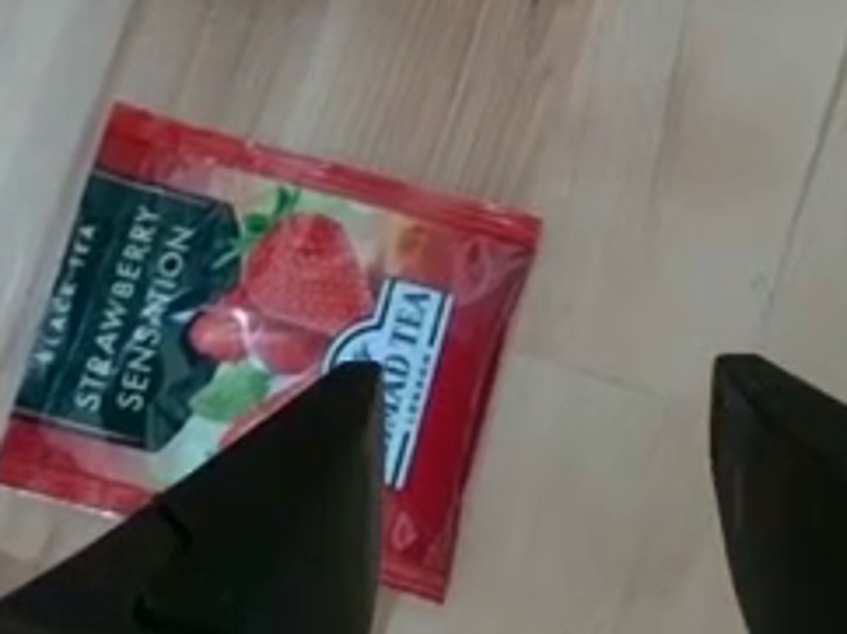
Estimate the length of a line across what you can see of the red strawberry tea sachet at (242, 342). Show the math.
Actual size ~ 7.4 cm
Edges: (55, 293), (484, 407)
Apparent size = sqrt((484 - 55)**2 + (407 - 293)**2) = 444 px
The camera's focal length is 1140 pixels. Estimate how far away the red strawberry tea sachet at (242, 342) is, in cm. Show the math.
Depth = focal length * actual size / apparent size = 1140 * 7.4 / 444 = 19.0 cm
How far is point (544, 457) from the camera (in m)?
0.188
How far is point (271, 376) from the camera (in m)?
0.187
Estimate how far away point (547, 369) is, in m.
0.190
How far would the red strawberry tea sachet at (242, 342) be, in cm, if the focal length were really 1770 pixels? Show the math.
Depth = focal length * actual size / apparent size = 1770 * 7.4 / 444 = 29.5 cm
